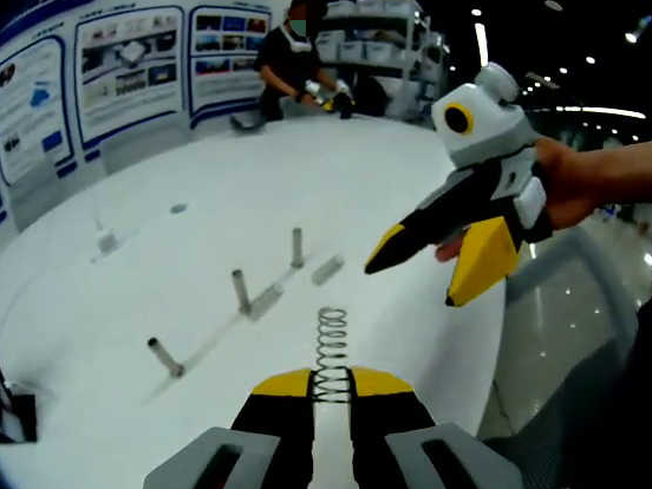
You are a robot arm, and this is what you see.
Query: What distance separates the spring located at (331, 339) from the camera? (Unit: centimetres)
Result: 24.9 cm
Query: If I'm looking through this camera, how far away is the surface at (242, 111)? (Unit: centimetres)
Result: 223.5 cm
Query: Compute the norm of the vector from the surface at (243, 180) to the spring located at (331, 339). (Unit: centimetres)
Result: 45.4 cm
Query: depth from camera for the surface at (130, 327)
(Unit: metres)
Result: 0.226 m
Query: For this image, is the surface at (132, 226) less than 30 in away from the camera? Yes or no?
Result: yes
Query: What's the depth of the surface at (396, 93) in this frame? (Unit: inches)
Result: 81.5 in
